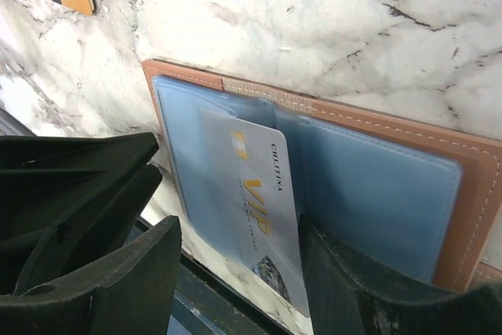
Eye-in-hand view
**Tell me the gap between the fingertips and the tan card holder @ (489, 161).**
9.3 cm

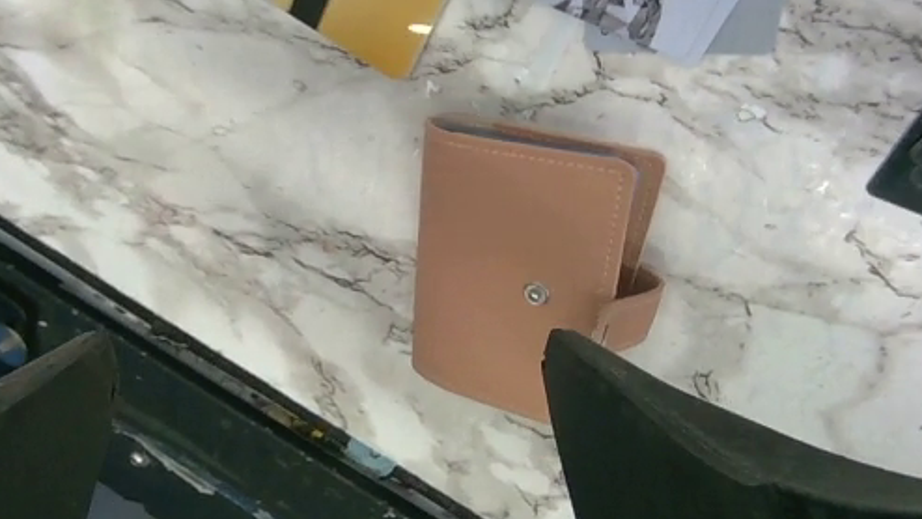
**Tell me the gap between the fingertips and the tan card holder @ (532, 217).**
10.8 cm

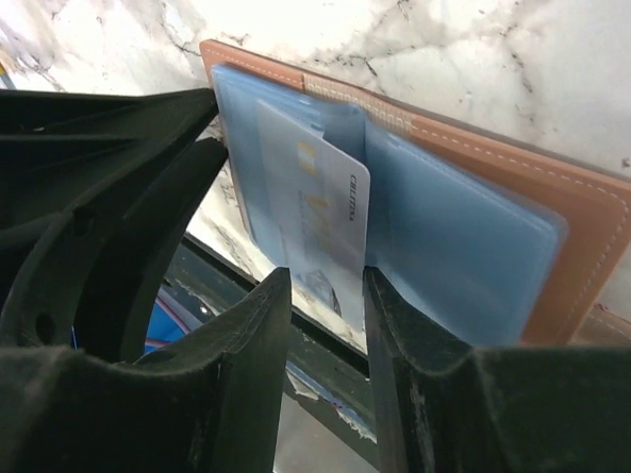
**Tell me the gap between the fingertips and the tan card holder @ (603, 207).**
8.8 cm

